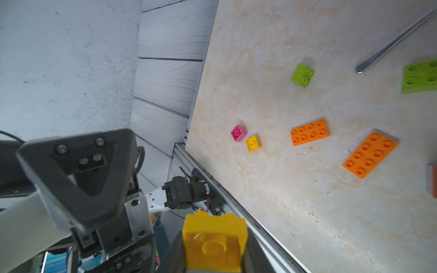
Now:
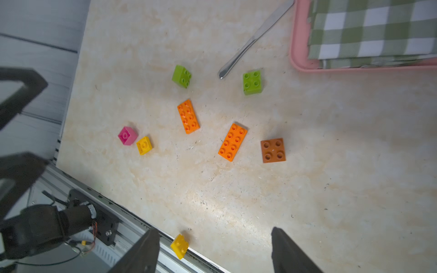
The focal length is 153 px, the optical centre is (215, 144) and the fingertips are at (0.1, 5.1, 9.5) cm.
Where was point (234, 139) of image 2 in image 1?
[372, 152]
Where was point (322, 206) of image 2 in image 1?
out of view
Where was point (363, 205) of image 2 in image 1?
out of view
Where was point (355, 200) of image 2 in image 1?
out of view
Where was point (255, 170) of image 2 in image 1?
[404, 198]
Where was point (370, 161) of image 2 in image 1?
out of view
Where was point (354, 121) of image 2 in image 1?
out of view
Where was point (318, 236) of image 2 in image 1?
out of view
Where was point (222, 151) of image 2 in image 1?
[350, 164]
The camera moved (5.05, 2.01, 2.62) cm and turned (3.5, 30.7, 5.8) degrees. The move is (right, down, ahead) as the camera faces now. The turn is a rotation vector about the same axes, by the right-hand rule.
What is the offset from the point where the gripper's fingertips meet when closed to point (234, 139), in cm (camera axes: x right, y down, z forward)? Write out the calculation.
In image 1: (372, 152)
Lens distortion: small
With the camera's turn undone = (372, 152) rotated by (-3.5, -30.7, -5.8) degrees = (257, 150)
Parallax in x = 257 - 234 = 23 px
Pixels from centre = 257 - 215 = 42 px
Depth = (focal length * move right - pixels from centre * move ahead) / parallax = (153 * 5.05 - 42 * 2.62) / 23 = (772.65 - 110.04) / 23 = 662.61 / 23 = 28.8 cm
Right of the camera = (x - centre x) * depth / focal length = (234 - 215) * 28.8 / 153 = 3.6 cm
Down from the camera = (y - centre y) * depth / focal length = (139 - 144) * 28.8 / 153 = -0.9 cm
From the fingertips = (right, down, depth) - fingertips = (3.6, -0.9, 28.8) - (0.1, 5.1, 9.5) = (3.5, -6.0, 19.3) cm
Between the fingers? no
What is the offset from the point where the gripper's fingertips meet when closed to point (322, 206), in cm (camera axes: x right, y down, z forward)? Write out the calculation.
In image 1: out of view, so can't triangulate
Estimated depth: about 24.6 cm
Right of the camera: about 17.3 cm
Down from the camera: about 9.4 cm
From the fingertips = (right, down, depth) - fingertips = (17.3, 9.4, 24.6) - (0.1, 5.1, 9.5) = (17.2, 4.3, 15.1) cm
Between the fingers? no
